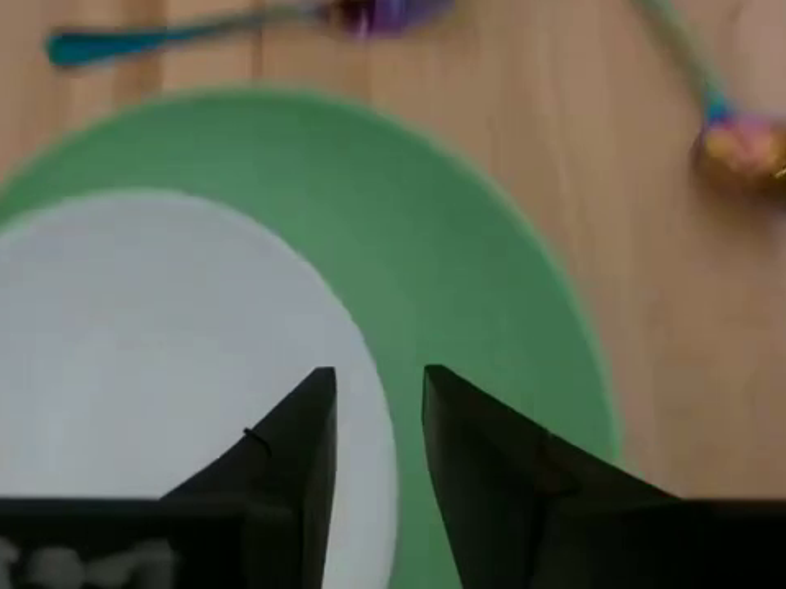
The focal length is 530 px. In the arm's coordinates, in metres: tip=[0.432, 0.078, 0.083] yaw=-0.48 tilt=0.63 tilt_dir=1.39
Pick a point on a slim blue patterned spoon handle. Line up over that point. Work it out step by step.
Slim blue patterned spoon handle: at (79, 48)
Going straight down, the gripper lands at: (403, 403)
Error right in the image ≈ -0.147 m
Error up in the image ≈ 0.165 m
Image right, in the arm's axes = (cos(yaw), sin(yaw)) = (cos(-0.48), sin(-0.48)) = (0.887, -0.462)
Image up, in the arm's axes = (-sin(yaw), cos(yaw)) = (0.462, 0.887)
Move = error right × image right + error up × image up = -0.147 × (0.887, -0.462) + 0.165 × (0.462, 0.887) = (-0.054, 0.214) m
New position = tip + move = (0.432, 0.078) + (-0.054, 0.214) = (0.378, 0.292) m
Distance to move = √((-0.054)² + 0.214²) = 0.221 m
Already lined up (within 0.02 m)? 0.221 ≥ 0.02, so no
